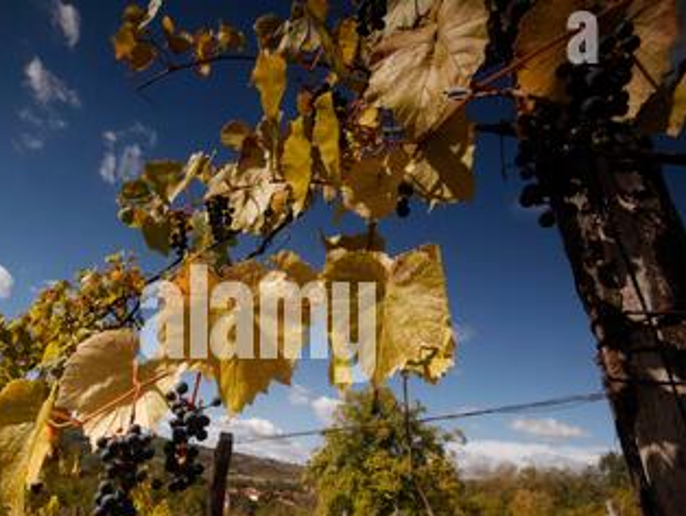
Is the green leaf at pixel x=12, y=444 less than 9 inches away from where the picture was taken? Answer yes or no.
No
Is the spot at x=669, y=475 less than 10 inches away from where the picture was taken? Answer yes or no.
No
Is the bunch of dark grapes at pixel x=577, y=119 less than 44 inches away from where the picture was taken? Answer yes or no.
Yes
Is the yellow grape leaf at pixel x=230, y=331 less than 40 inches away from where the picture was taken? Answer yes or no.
Yes
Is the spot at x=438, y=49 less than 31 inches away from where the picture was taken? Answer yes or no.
Yes
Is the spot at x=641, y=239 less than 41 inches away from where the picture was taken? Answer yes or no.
Yes
